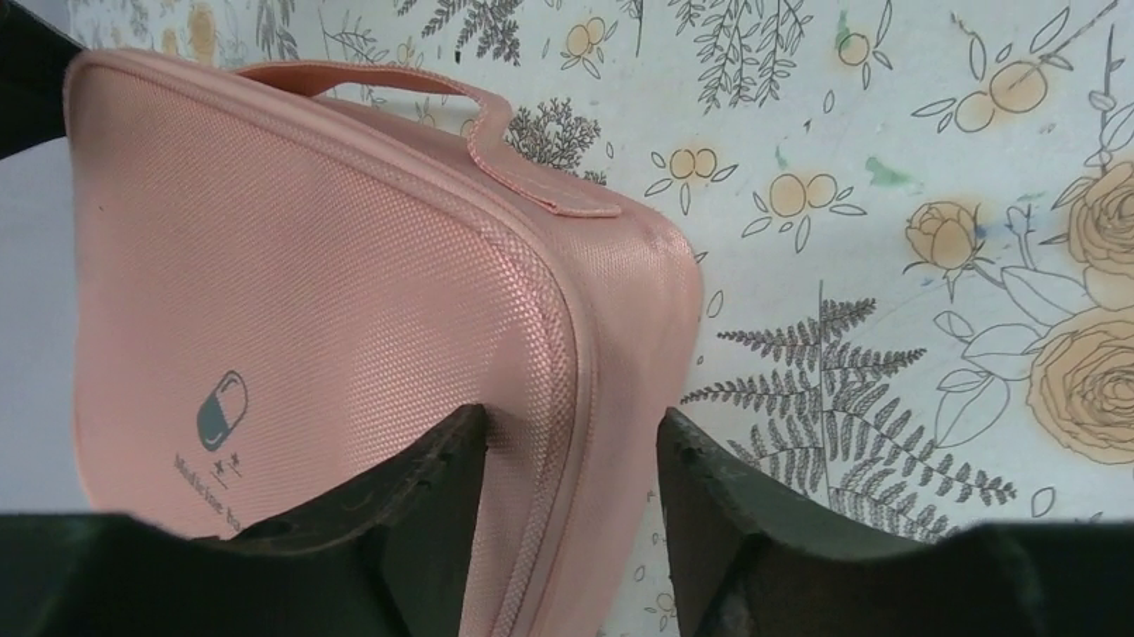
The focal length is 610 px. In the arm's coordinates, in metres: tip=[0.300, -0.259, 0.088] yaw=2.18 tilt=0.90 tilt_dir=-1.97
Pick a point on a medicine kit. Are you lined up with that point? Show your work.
Medicine kit: pixel (329, 310)
Going straight down, the gripper lands at: (568, 419)
Offset right in the image ~ -0.067 m
Offset up in the image ~ 0.025 m
Image right, in the arm's axes = (cos(yaw), sin(yaw)) = (cos(2.18), sin(2.18)) = (-0.572, 0.820)
Image up, in the arm's axes = (-sin(yaw), cos(yaw)) = (-0.820, -0.572)
Move = offset right * image right + offset up * image up = -0.067 * (-0.572, 0.820) + 0.025 * (-0.820, -0.572) = (0.018, -0.069) m
Target = tip + move = (0.300, -0.259) + (0.018, -0.069) = (0.318, -0.328) m
Length of the move = sqrt(0.018**2 + (-0.069)**2) = 0.071 m
Lined up (within 0.02 m)? 0.071 >= 0.02, so no
